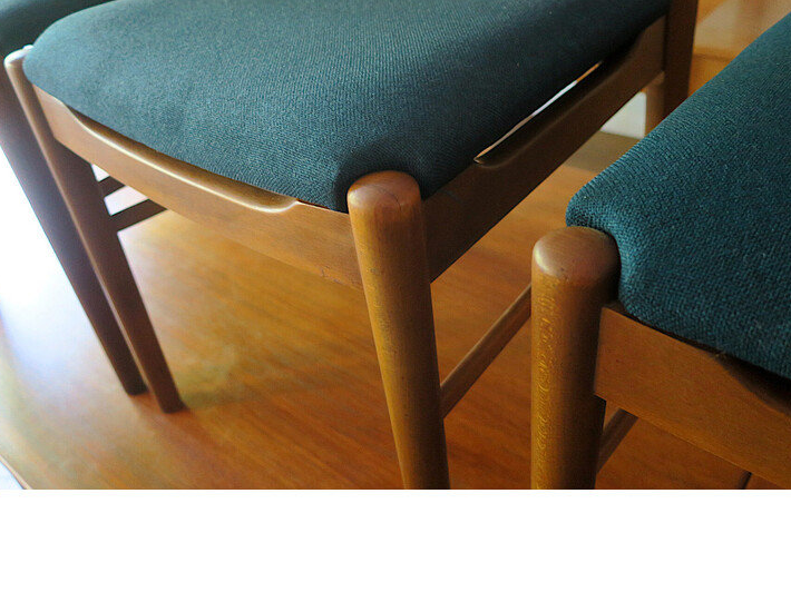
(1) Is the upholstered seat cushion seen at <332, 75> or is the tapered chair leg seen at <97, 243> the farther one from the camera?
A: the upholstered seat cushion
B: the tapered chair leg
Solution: B
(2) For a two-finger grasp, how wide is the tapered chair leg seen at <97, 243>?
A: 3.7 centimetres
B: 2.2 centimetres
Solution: A
